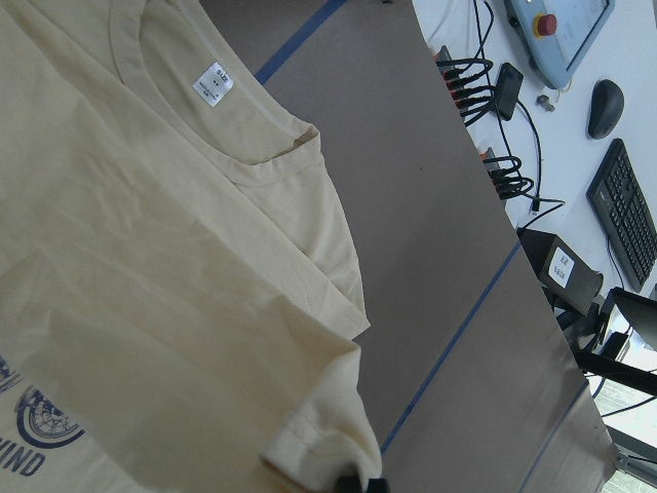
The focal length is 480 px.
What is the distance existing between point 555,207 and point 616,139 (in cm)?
24.6

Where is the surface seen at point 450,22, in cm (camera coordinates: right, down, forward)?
(15.7, -29.5, 62.0)

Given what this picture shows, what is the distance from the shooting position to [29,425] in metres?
0.318

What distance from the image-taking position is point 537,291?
2.324 ft

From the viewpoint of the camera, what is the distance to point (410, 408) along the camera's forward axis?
57.6cm

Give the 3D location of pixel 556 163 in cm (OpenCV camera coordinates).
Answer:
(41.3, -15.5, 86.4)

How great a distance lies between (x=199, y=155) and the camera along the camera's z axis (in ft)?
1.154

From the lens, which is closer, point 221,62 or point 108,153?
point 108,153

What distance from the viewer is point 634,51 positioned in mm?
963

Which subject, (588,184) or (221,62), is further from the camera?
(588,184)

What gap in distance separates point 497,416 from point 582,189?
50.2 cm

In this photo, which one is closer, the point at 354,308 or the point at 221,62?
the point at 221,62

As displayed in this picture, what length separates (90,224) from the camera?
1.022 ft

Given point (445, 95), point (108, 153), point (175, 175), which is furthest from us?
point (445, 95)

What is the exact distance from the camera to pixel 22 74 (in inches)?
10.86

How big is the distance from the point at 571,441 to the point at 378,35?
85.1 centimetres

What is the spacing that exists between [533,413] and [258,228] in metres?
0.626

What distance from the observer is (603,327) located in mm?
1025

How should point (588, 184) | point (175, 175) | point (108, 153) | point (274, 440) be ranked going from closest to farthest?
point (274, 440) < point (108, 153) < point (175, 175) < point (588, 184)

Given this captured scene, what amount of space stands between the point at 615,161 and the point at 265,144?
2.870 feet

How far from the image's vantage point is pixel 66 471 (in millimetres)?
338

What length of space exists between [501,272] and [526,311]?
0.105 meters

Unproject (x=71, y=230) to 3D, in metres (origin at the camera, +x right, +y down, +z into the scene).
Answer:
(-0.165, -0.012, 0.306)
